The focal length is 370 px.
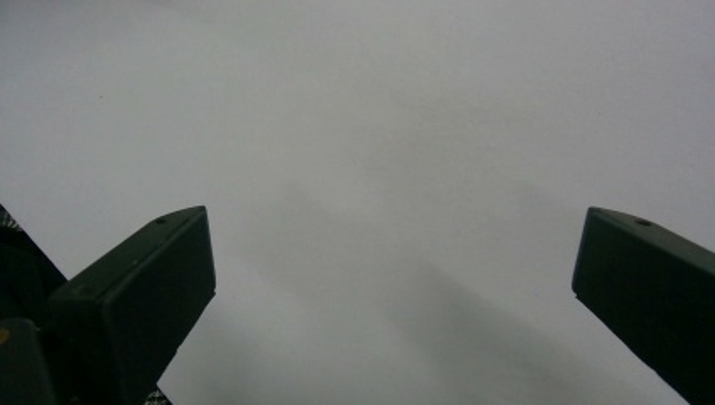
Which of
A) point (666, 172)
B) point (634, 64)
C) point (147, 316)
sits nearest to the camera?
point (147, 316)

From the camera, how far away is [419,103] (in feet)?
0.599

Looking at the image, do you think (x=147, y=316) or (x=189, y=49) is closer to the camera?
(x=147, y=316)

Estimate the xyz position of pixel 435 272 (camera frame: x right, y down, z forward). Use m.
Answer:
(0.032, 0.028, 0.147)

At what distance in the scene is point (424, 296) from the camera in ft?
0.472

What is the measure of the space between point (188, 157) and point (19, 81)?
147 mm

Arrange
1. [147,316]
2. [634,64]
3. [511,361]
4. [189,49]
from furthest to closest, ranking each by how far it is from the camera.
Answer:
[189,49] → [634,64] → [511,361] → [147,316]

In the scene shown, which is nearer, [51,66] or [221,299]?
[221,299]

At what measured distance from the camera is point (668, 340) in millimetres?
68

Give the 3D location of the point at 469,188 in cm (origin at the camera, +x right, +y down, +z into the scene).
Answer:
(4.9, -0.6, 16.0)

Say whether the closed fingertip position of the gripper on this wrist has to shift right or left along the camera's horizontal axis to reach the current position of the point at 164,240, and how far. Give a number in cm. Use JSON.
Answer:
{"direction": "left", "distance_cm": 4.7}

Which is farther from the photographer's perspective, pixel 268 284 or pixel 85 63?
pixel 85 63

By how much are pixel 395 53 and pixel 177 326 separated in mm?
174

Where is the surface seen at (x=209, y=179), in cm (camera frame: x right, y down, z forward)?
(-7.3, -1.1, 18.1)

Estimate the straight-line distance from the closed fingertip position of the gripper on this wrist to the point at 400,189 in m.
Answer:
0.054

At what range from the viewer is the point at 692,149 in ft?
0.502

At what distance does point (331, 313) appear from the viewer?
14.6cm

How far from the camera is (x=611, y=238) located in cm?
8.0

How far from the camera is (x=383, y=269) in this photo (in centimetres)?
15.0

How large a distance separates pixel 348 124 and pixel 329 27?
2.86 inches

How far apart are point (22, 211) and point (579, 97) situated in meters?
0.284

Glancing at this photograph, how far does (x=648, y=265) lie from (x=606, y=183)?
96mm

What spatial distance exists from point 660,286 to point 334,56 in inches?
7.13

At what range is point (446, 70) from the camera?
0.623 feet

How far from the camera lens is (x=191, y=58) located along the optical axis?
0.220 m

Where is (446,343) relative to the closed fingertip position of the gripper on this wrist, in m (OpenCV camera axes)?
(0.024, 0.046, 0.023)

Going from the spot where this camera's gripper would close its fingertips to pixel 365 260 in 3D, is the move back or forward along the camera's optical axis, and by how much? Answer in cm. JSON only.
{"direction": "forward", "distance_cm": 4.1}
